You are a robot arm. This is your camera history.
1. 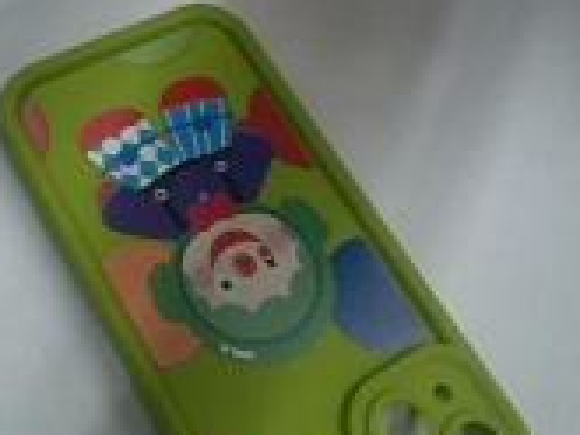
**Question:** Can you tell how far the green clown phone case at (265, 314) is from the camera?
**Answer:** Looks like 0.185 m.

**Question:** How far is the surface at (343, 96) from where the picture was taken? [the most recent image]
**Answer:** The depth is 0.229 m.

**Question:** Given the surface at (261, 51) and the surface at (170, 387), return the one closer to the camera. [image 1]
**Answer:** The closer one is the surface at (170, 387).

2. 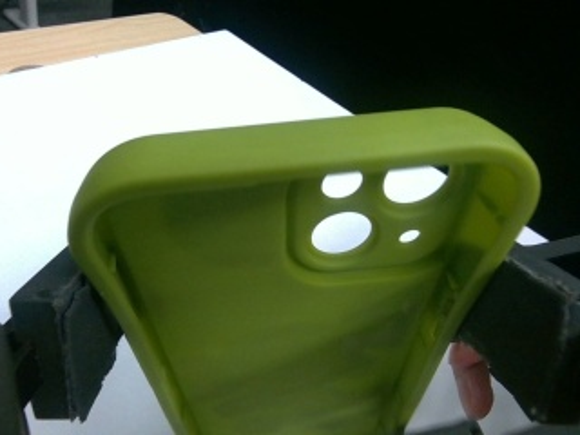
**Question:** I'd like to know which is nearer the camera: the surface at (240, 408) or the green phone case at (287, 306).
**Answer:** It looks like the green phone case at (287, 306) is nearer.

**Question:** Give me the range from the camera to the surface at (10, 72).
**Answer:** Close to 0.297 m.

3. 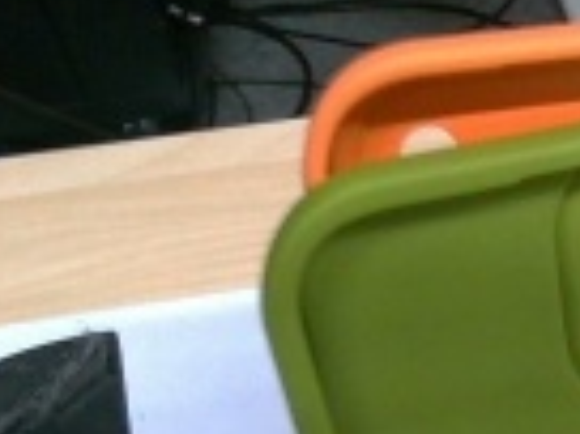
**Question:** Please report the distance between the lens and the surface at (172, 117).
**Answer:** The surface at (172, 117) sits about 1.357 m away.

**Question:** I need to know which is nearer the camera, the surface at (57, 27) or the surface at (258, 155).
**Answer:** The surface at (258, 155) is closer.

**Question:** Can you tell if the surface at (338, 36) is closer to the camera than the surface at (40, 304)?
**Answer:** no

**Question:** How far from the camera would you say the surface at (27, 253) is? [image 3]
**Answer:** The surface at (27, 253) sits about 0.337 m away.

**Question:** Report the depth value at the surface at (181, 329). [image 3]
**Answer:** Roughly 0.285 m.

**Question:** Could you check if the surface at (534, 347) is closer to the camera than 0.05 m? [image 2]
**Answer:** no

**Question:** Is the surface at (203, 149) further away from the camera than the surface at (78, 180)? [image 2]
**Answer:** no

